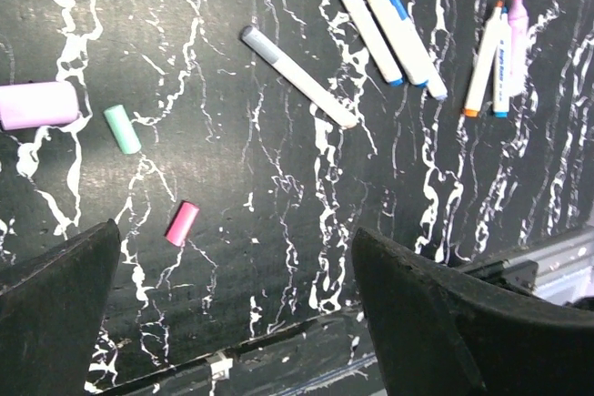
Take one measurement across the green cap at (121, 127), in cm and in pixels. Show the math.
Actual size ~ 3.1 cm
Endpoints: (112, 108), (134, 152)
Apparent size = sqrt((134 - 112)**2 + (152 - 108)**2) = 49 px
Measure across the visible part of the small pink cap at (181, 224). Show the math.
Actual size ~ 3.2 cm
Endpoints: (172, 243), (191, 204)
Apparent size = sqrt((191 - 172)**2 + (243 - 204)**2) = 43 px
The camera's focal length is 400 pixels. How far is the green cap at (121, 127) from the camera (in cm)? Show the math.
Distance from the camera = focal length * actual size / apparent size = 400 * 3.1 / 49 = 25.3 cm
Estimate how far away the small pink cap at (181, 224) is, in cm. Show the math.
Distance from the camera = focal length * actual size / apparent size = 400 * 3.2 / 43 = 29.8 cm
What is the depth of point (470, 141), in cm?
42.1
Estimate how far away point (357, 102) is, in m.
0.337
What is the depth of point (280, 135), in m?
0.311
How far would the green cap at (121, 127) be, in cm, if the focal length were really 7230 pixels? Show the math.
Distance from the camera = focal length * actual size / apparent size = 7230 * 3.1 / 49 = 457.4 cm
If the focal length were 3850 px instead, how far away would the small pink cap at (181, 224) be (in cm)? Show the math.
Distance from the camera = focal length * actual size / apparent size = 3850 * 3.2 / 43 = 286.5 cm
